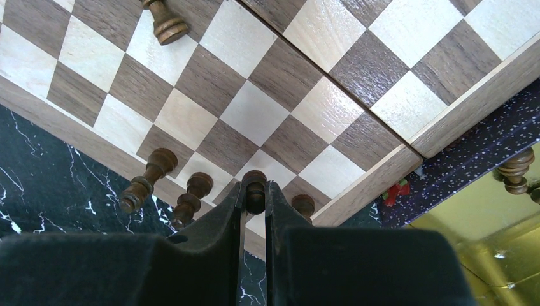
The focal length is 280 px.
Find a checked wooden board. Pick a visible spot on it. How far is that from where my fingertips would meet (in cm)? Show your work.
Where the fingertips would meet: at (255, 188), depth ≈ 14.9 cm
Checked wooden board: at (259, 97), depth ≈ 15.5 cm
Forward = object depth - fingertip depth = 15.5 - 14.9 = 0.6 cm
Right of the fingertips ≈ 0.2 cm
Down from the fingertips ≈ -5.0 cm
Total distance = √(forward² + right² + down²) = √(0.6² + 0.2² + (-5.0)²) = 5.0 cm
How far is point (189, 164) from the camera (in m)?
0.18
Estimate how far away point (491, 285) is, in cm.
23.9
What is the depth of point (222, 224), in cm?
8.8
